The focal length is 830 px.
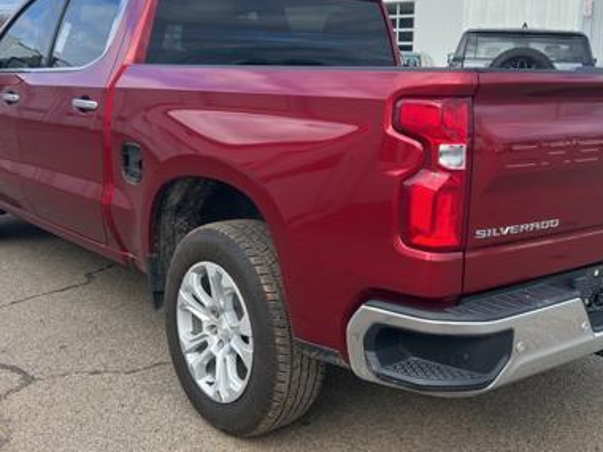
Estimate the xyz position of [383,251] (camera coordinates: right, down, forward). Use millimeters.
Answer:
(257, 79, 2607)

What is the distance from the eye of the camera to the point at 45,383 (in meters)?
3.90

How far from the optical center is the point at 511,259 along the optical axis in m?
2.69

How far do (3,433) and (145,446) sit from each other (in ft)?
1.96

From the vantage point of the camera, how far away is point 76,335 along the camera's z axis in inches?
177

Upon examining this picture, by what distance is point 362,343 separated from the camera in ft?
8.78

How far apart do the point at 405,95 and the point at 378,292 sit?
64cm

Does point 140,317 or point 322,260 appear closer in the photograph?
point 322,260

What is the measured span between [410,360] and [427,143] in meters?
0.71

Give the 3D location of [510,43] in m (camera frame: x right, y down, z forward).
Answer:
(2.68, -2.34, 10.53)

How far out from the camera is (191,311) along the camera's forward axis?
350 centimetres

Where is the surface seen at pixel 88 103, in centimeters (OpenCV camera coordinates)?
(-105, -60, 409)

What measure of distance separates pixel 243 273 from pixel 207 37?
62.8 inches

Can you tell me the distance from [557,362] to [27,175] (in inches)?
132

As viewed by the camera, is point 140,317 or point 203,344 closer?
point 203,344

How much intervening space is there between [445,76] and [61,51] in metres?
2.86

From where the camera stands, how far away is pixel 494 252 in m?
2.63

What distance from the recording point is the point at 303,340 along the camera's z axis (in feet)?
9.70

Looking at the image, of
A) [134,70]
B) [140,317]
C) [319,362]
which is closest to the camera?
[319,362]

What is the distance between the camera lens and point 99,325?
4645mm

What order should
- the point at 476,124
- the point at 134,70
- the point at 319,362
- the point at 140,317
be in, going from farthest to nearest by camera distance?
1. the point at 140,317
2. the point at 134,70
3. the point at 319,362
4. the point at 476,124

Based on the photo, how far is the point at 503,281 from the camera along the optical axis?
2704mm
